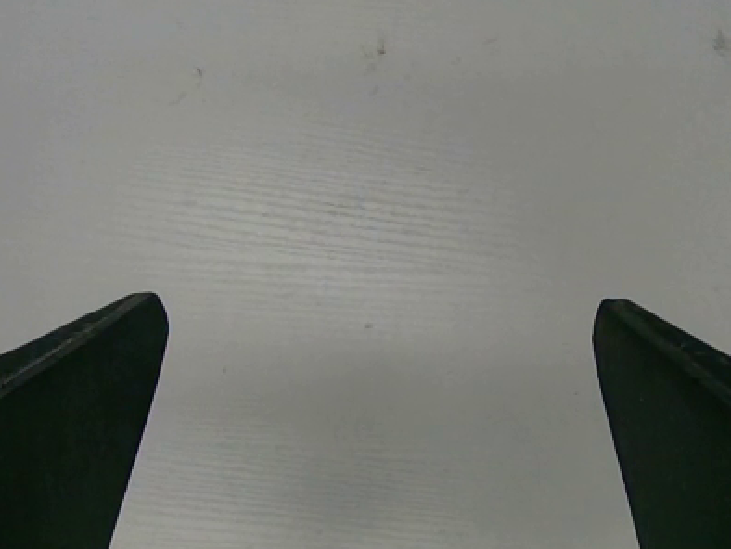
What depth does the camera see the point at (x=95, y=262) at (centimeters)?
About 36.9 cm from the camera.
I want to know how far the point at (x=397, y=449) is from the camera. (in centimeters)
Around 36.9 cm.
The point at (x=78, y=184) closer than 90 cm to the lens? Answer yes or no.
yes
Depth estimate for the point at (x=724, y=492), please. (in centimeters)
9.0 cm from the camera.
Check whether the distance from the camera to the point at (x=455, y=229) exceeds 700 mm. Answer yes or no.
no
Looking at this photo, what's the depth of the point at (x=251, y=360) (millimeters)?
The camera is 369 mm from the point at (x=251, y=360).
